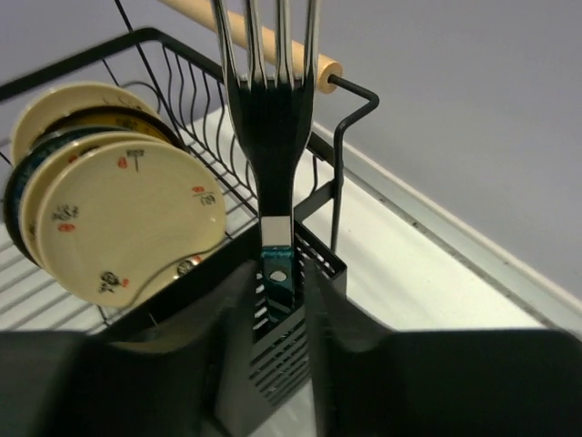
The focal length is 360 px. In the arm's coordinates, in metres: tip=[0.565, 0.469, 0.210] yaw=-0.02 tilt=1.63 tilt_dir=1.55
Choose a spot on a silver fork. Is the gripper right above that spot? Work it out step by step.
Silver fork: pixel (271, 108)
Spot straight below the gripper: (280, 267)
Gap right in the image: about 0.005 m (as if seen from straight overhead; perspective puts the point's pixel left of the landing spot)
Gap up in the image: about 0.017 m
Image right, in the arm's axes = (cos(yaw), sin(yaw)) = (cos(-0.02), sin(-0.02)) = (1.000, -0.020)
Image up, in the arm's axes = (-sin(yaw), cos(yaw)) = (0.020, 1.000)
Move = gap right * image right + gap up * image up = 0.005 * (1.000, -0.020) + 0.017 * (0.020, 1.000) = (0.005, 0.017) m
Target = tip + move = (0.565, 0.469) + (0.005, 0.017) = (0.570, 0.486) m
Length of the move = sqrt(0.005^2 + 0.017^2) = 0.018 m
Lined up (within 0.02 m)? 0.018 < 0.02, so yes
